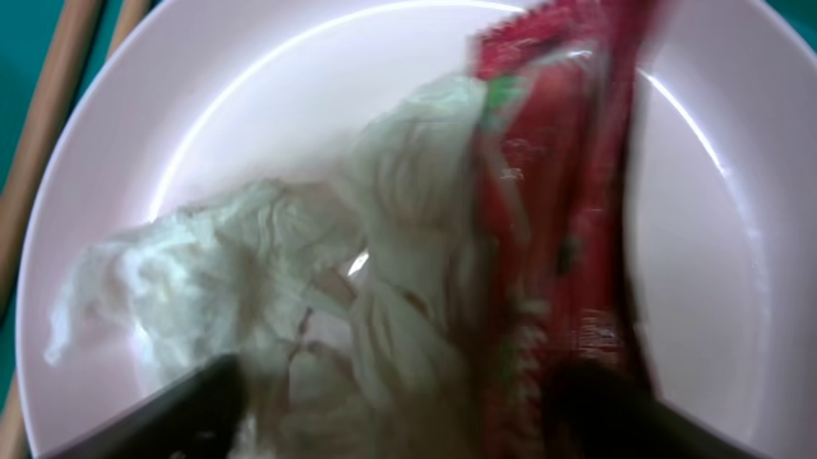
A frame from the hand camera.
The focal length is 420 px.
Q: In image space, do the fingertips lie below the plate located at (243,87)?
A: Yep.
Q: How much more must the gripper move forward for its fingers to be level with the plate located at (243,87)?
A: About 1.6 inches along the axis.
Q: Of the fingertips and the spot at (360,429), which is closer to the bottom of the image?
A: The spot at (360,429) is closer to the bottom edge than the fingertips.
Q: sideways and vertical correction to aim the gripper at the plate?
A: Slide 1.6 inches left and 2.4 inches up.
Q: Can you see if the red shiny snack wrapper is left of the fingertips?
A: Nope.
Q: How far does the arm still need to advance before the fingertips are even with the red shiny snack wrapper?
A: 1.2 inches more.
